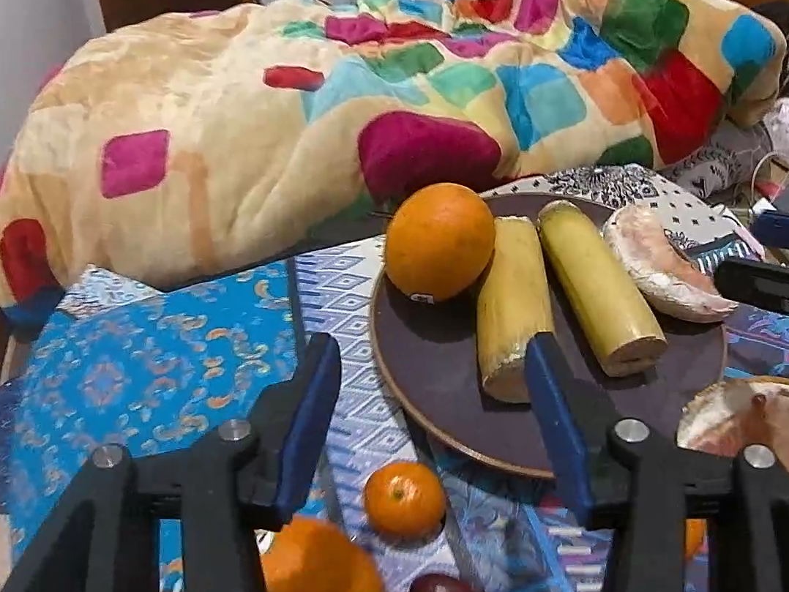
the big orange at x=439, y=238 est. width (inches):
2.1
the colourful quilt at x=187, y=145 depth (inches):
17.1
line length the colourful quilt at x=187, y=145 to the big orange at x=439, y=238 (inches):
14.3
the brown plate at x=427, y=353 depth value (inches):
8.7
